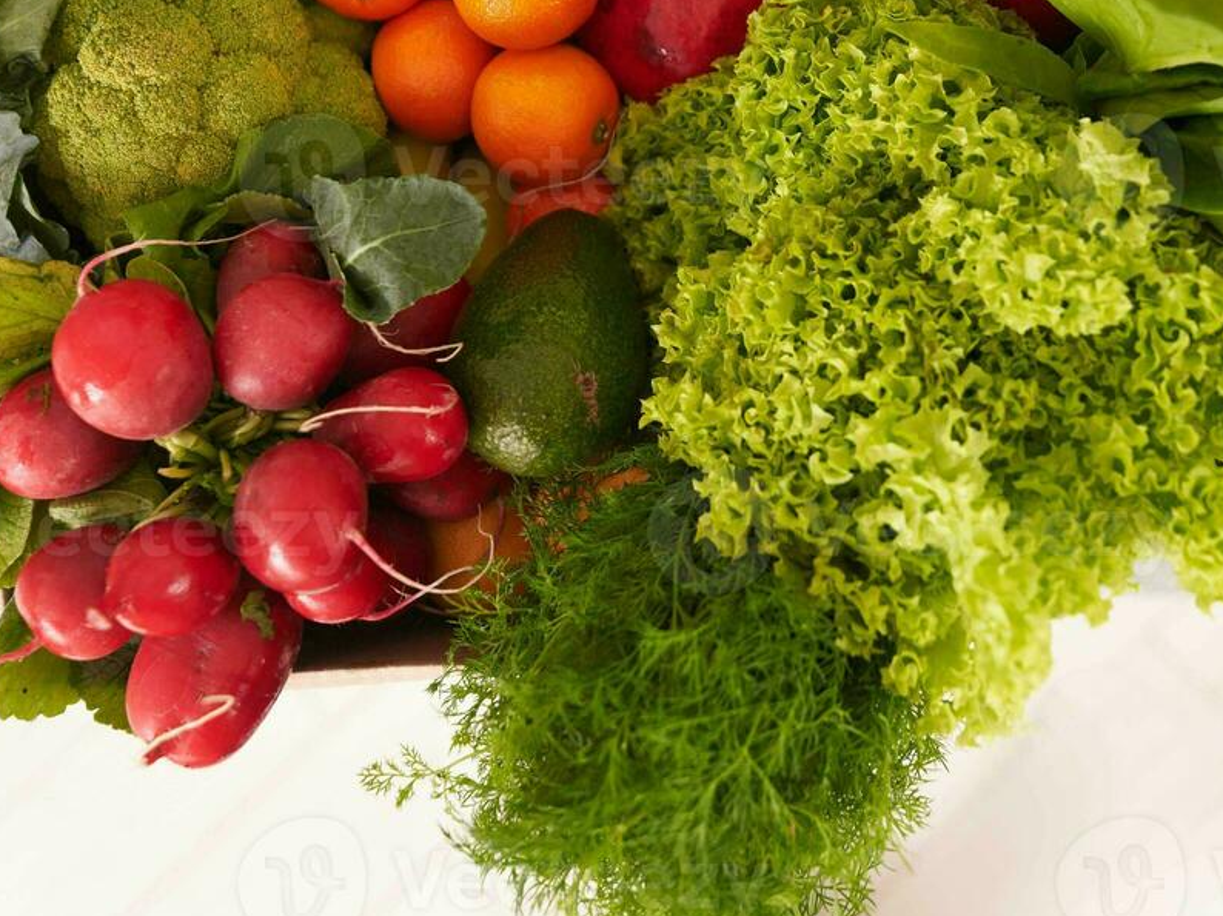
Verify: width of the radish bunch at (256, 516) > 72 millimeters? Answer yes or no. -> yes
I want to know how far the green curly lettuce is from the camera. (Unit: mm) -> 481
How far from the camera would you say the broccoli floret is (mm)? -> 568
